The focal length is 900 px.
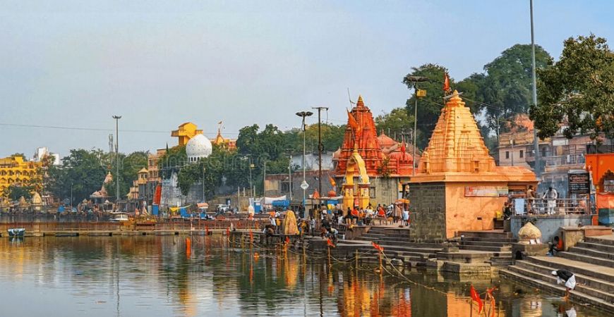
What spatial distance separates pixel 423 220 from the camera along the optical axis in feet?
116

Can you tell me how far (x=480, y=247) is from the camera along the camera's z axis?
32.6 m

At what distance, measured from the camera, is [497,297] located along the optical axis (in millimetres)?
24922

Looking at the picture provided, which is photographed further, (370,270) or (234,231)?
(234,231)

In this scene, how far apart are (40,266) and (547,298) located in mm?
24074

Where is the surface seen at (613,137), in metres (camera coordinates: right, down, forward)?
(11.25, -0.79, 33.19)

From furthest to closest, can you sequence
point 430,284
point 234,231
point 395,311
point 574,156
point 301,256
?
point 574,156 > point 234,231 > point 301,256 > point 430,284 > point 395,311

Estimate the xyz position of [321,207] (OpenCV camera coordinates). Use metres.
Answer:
(0.84, 2.84, 52.38)

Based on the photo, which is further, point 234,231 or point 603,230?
point 234,231

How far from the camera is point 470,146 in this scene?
118 ft

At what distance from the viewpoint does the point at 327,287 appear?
1159 inches

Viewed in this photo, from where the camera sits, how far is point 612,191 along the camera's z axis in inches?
1302

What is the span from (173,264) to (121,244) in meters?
17.8

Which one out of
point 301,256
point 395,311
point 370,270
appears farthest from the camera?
point 301,256

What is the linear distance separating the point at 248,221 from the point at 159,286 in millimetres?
39397

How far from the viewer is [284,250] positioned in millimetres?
44531

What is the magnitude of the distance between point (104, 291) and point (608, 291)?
1599 centimetres

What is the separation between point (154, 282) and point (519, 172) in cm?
1544

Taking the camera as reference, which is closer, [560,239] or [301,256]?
[560,239]

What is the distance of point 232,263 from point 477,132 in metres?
12.1

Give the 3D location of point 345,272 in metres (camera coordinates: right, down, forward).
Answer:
(1.44, 4.27, 33.91)

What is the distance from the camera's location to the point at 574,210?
32.1 meters

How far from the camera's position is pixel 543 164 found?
75438 millimetres
